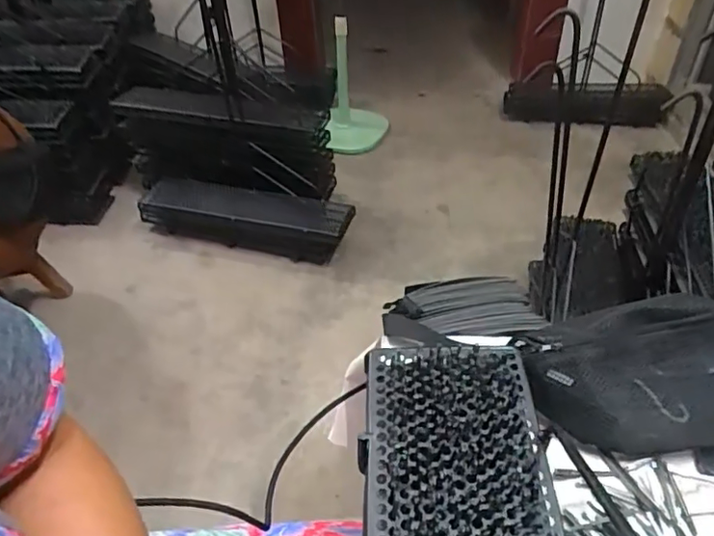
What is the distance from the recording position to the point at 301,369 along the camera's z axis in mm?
1324

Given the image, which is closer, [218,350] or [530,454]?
[530,454]

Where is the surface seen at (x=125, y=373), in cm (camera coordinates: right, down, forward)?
(-54.5, 25.0, 137.5)

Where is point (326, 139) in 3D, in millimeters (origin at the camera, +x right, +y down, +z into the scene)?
(-89, -379, 1660)

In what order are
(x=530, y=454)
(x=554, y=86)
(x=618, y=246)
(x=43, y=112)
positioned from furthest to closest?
(x=554, y=86), (x=43, y=112), (x=618, y=246), (x=530, y=454)

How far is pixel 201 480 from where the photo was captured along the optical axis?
3.928 feet

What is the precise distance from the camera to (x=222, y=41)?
1.503 meters

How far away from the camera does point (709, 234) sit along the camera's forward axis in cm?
101.9

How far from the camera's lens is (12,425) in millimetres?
293

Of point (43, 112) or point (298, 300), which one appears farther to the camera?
point (43, 112)

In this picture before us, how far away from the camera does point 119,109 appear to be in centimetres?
160.8

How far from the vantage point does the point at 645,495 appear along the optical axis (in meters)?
0.478

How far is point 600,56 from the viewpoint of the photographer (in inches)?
88.82

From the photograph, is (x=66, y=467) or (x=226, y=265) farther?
(x=226, y=265)

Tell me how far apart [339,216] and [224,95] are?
1.527 ft

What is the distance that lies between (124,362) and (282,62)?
121.1 centimetres

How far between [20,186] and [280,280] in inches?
24.55

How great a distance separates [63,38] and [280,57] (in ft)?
2.264

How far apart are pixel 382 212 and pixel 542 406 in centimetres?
123.8

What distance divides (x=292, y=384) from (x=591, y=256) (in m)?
0.779

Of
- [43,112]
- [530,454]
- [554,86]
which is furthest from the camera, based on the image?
[554,86]

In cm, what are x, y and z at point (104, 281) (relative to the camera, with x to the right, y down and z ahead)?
(-69.9, 3.9, 162.1)

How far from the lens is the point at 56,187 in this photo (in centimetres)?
174.7
